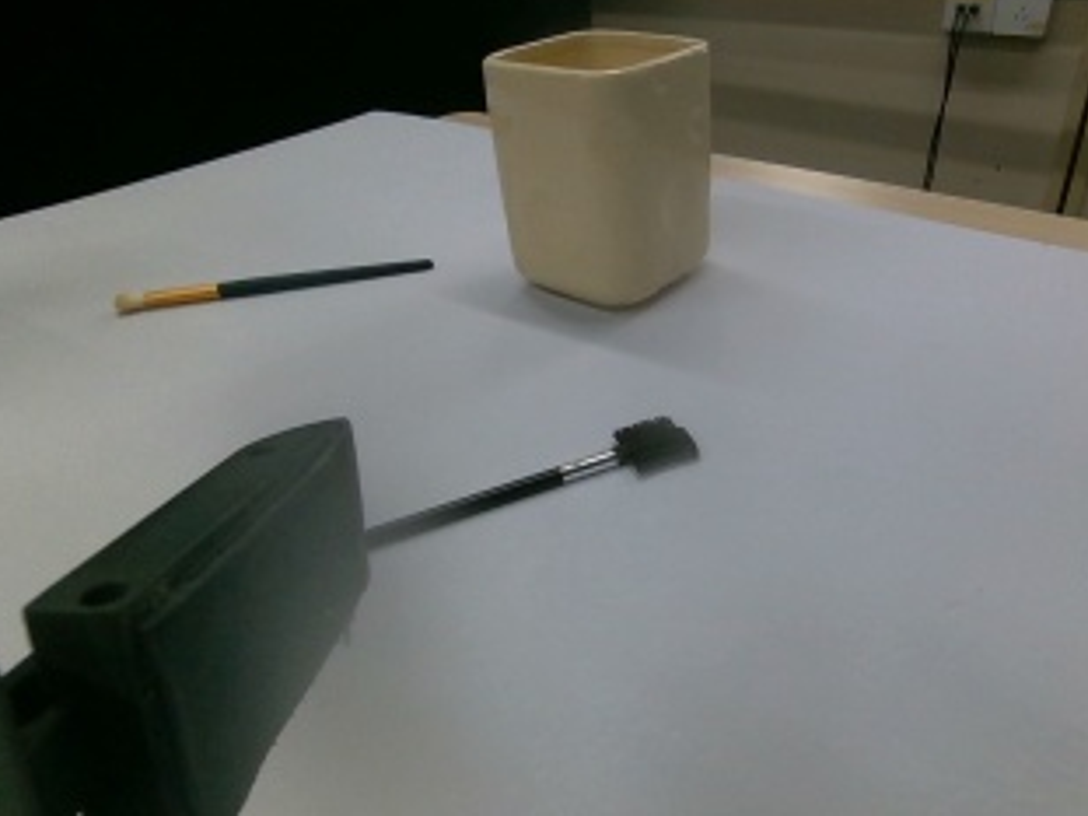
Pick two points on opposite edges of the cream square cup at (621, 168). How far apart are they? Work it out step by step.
Physical size ≈ 9.8 cm
Opposite edges: (498, 168), (708, 168)
Apparent size = 708 - 498 = 210 px
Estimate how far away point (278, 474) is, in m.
0.07
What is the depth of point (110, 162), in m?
0.85
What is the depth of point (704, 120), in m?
0.35
